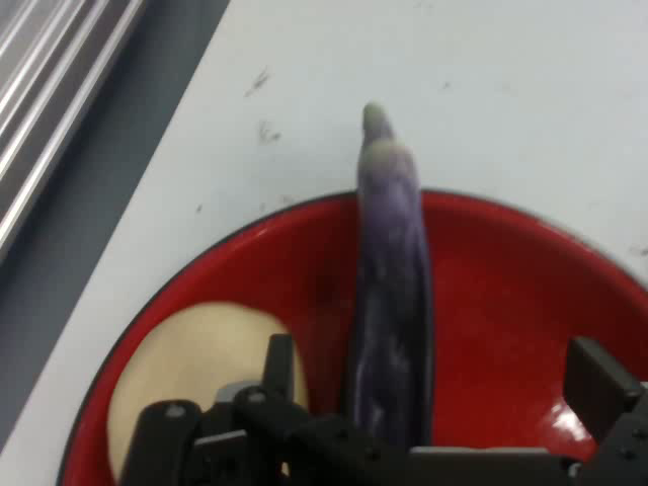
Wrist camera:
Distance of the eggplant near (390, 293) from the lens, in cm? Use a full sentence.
The distance between the lens and the eggplant near (390, 293) is 22 cm.

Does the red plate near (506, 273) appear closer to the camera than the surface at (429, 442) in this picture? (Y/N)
N

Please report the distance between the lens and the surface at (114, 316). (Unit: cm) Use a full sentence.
The depth of the surface at (114, 316) is 29 cm.

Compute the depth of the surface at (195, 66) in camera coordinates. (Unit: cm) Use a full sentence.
The surface at (195, 66) appears at a camera distance of 36 cm.

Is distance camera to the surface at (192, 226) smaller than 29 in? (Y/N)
Y

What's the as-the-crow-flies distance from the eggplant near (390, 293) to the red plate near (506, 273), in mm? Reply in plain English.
Straight-line distance, the eggplant near (390, 293) to the red plate near (506, 273): 64 mm.

